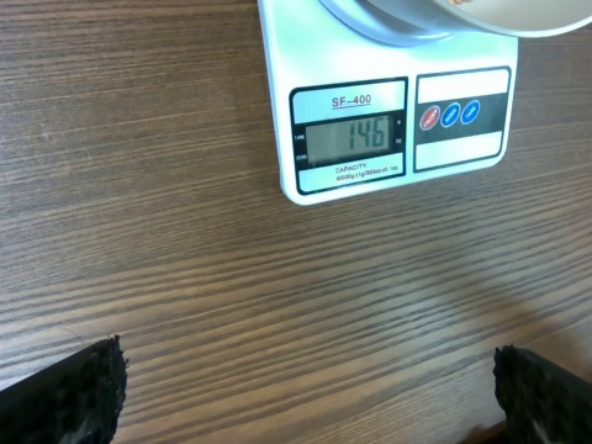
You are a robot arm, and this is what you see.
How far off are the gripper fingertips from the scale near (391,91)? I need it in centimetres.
Around 16.2 centimetres, I'd say.
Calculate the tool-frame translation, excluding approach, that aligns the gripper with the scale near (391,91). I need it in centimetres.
It's 3.9 centimetres to the right and 4.0 centimetres up in the gripper's frame.
